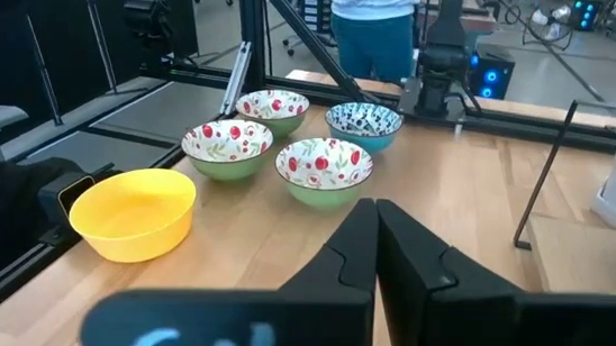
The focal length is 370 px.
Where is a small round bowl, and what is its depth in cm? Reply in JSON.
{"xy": [225, 145], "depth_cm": 54.5}
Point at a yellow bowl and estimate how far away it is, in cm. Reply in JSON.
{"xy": [130, 214], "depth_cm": 42.0}
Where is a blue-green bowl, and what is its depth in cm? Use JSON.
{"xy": [365, 124], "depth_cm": 63.7}
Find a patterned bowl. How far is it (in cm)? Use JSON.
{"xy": [275, 107], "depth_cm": 66.8}
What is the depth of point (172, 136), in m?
2.423
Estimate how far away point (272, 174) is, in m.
0.529
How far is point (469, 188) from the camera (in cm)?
53.2
